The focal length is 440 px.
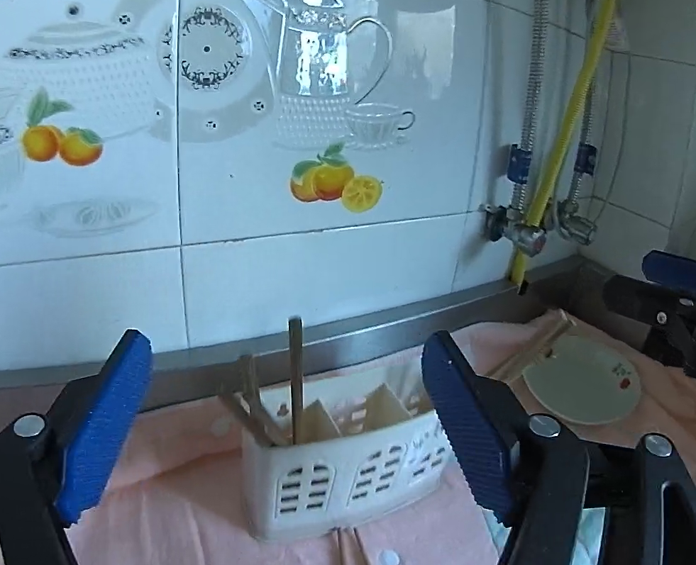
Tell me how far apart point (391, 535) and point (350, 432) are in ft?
0.375

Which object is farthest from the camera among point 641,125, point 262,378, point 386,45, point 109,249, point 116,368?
point 641,125

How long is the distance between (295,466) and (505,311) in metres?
0.412

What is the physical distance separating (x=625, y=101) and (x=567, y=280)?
0.312 m

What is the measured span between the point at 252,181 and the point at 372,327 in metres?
0.213

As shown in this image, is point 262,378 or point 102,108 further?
point 262,378

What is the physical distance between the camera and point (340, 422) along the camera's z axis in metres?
0.367

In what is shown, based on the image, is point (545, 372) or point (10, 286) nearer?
point (10, 286)

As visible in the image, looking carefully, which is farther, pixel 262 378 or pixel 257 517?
pixel 262 378

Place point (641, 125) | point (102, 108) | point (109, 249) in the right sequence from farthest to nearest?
1. point (641, 125)
2. point (109, 249)
3. point (102, 108)

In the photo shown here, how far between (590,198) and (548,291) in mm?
185

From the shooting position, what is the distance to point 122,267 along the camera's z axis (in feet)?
1.093

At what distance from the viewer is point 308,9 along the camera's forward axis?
31.2cm

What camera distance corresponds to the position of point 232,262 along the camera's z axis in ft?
1.262

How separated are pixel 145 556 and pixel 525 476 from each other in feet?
1.181

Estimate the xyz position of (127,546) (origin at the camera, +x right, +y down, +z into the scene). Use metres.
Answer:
(-0.180, 0.244, 0.299)

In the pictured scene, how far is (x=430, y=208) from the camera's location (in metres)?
0.477

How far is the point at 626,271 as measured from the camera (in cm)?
63.6

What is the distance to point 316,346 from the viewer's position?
1.479ft

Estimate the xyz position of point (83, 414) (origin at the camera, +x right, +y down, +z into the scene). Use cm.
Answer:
(-5.6, 3.1, 7.9)

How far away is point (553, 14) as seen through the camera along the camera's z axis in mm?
454

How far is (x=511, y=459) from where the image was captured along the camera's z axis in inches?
3.25

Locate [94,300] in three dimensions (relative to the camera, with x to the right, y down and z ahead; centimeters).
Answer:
(-21.7, 2.1, 33.3)
